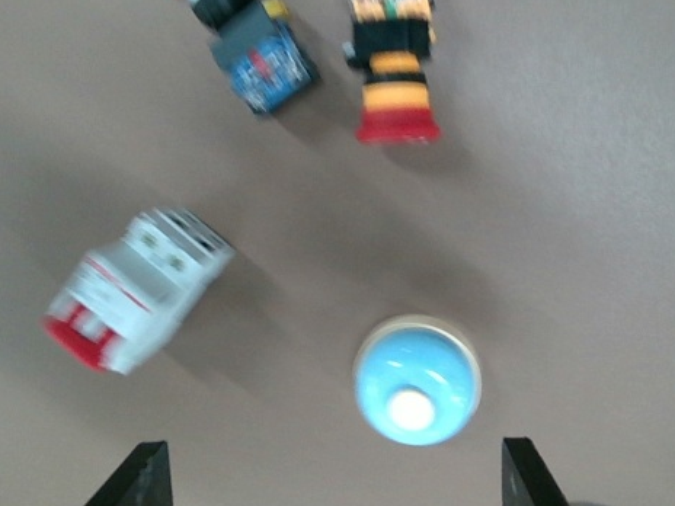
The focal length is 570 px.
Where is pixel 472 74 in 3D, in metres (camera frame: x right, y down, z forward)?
(0.063, -0.083, 0.257)

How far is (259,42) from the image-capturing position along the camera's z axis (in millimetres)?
248

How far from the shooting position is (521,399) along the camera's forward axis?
0.288 m

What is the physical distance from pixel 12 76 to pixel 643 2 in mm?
318

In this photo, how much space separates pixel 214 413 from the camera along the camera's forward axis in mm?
333

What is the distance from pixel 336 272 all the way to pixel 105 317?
4.38 inches

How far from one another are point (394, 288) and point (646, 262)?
0.401 ft

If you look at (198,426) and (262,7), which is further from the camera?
(198,426)

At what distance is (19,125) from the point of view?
31.7 centimetres

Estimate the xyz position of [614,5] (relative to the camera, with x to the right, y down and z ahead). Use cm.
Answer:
(12.2, -10.9, 23.7)

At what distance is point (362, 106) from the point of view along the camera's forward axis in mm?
272

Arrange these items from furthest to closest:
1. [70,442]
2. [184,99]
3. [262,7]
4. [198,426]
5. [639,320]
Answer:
[70,442], [198,426], [184,99], [639,320], [262,7]

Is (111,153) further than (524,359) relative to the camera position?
Yes

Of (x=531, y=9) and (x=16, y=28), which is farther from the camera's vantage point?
(x=16, y=28)

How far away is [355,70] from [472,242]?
0.331 feet

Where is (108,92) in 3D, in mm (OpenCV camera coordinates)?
(-120, -84, 300)

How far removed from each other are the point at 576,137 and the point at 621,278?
7.2 cm

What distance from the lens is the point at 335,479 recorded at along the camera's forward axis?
32.4 cm

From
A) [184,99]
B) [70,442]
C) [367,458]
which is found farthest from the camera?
[70,442]

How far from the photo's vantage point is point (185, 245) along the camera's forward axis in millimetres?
273

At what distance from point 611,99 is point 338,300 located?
16.4 centimetres

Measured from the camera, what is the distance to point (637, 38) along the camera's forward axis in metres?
0.237

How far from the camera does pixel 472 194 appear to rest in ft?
0.886
